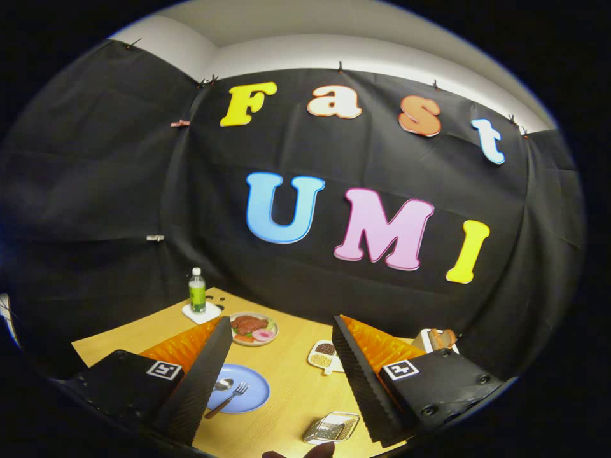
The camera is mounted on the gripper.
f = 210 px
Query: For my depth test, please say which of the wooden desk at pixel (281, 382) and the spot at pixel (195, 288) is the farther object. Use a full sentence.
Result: Given the wooden desk at pixel (281, 382) and the spot at pixel (195, 288), the farther one from the lens is the spot at pixel (195, 288).
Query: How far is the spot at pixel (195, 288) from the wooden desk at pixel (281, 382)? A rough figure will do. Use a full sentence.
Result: The Euclidean distance from the spot at pixel (195, 288) to the wooden desk at pixel (281, 382) measures 470 mm.
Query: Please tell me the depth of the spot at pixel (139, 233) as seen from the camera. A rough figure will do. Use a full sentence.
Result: Along the camera's viewing axis, the spot at pixel (139, 233) is 804 mm out.
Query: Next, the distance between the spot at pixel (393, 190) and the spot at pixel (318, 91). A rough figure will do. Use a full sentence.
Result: Measured point to point, the spot at pixel (393, 190) and the spot at pixel (318, 91) are 638 mm apart.
